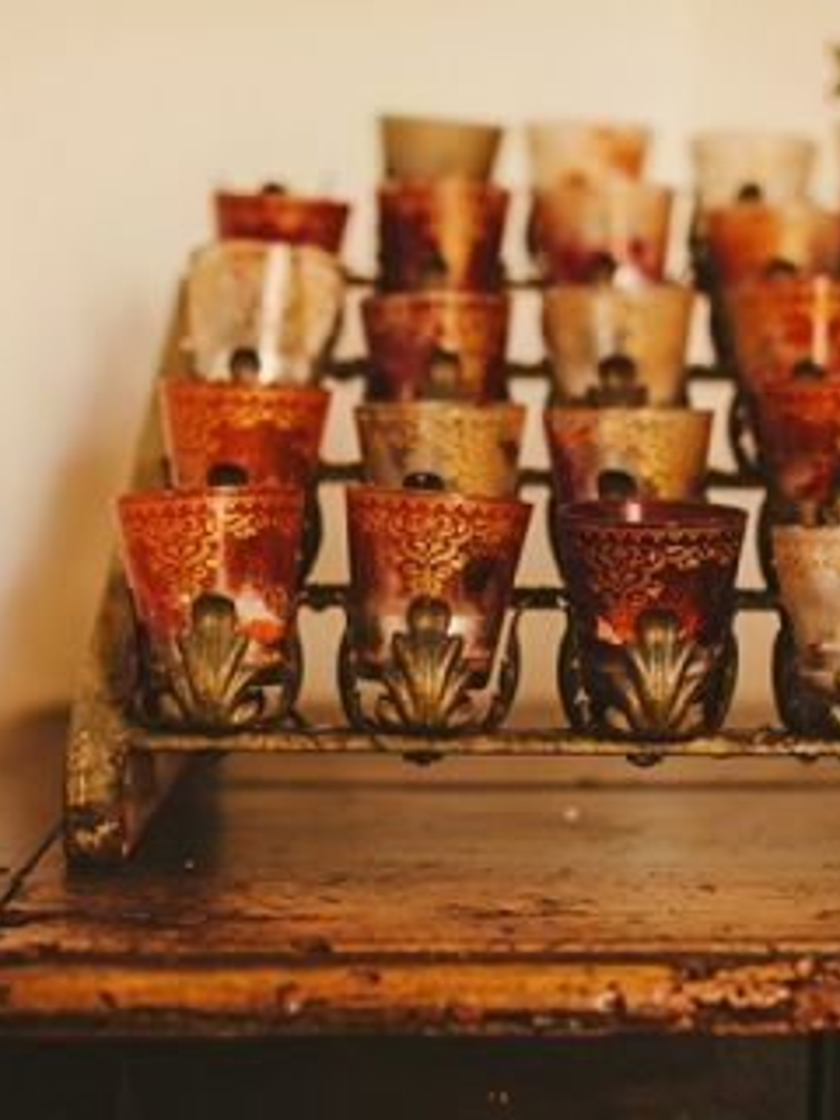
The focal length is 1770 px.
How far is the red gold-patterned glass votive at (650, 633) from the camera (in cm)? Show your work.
Edges: (647, 500), (647, 740)
True size ≈ 9.0 cm
Size in pixels = 740 − 500 = 240 px
Distance from the camera = focal length × true size ÷ size in pixels = 1770 × 9.0 ÷ 240 = 66.4 cm
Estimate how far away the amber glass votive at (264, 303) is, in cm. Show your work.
Edges: (183, 312), (342, 312)
True size ≈ 7.6 cm
Size in pixels = 342 − 183 = 159 px
Distance from the camera = focal length × true size ÷ size in pixels = 1770 × 7.6 ÷ 159 = 84.6 cm
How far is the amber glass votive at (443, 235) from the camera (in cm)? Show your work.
Edges: (377, 232), (504, 232)
True size ≈ 6.5 cm
Size in pixels = 504 − 377 = 127 px
Distance from the camera = focal length × true size ÷ size in pixels = 1770 × 6.5 ÷ 127 = 90.6 cm
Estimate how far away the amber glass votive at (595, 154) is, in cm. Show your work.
Edges: (527, 154), (649, 148)
True size ≈ 7.1 cm
Size in pixels = √((649 − 527)² + (154 − 148)²) = 122 px
Distance from the camera = focal length × true size ÷ size in pixels = 1770 × 7.1 ÷ 122 = 103.0 cm
